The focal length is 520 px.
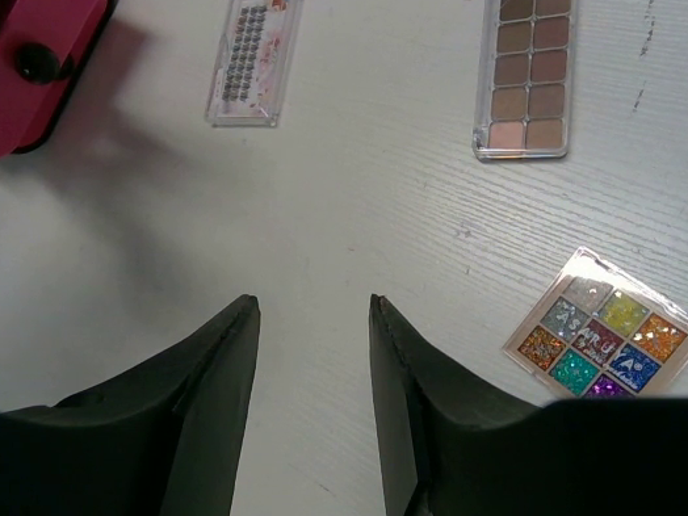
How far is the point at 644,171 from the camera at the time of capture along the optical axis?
27.0 centimetres

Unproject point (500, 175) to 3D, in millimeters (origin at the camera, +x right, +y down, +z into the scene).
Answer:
(92, -49, 303)

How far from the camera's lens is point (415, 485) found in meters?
0.07

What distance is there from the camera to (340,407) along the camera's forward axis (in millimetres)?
323

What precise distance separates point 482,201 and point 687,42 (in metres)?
0.13

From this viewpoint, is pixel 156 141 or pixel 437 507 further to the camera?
pixel 156 141

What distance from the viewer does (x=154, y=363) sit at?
3.70 inches

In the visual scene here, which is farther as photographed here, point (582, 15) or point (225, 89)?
point (225, 89)

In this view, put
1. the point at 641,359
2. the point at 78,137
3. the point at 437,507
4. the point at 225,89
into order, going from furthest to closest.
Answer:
the point at 78,137
the point at 225,89
the point at 641,359
the point at 437,507

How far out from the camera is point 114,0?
0.50 metres

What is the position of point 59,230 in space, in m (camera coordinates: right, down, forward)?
(-0.267, -0.026, 0.475)

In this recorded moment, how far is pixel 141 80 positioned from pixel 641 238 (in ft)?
1.37

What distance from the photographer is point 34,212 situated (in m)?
0.50

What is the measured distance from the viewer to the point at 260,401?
1.147 ft

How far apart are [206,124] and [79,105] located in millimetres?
173

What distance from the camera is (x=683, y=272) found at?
256mm

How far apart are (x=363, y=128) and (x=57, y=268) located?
0.32m

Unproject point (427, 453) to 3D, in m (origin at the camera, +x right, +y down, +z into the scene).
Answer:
(0.010, 0.024, 0.063)

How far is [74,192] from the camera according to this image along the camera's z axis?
47.5cm

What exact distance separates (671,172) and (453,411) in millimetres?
256

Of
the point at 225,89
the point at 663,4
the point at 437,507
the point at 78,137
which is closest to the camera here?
the point at 437,507

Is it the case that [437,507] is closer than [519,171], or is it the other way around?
[437,507]

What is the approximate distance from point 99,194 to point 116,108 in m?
0.08
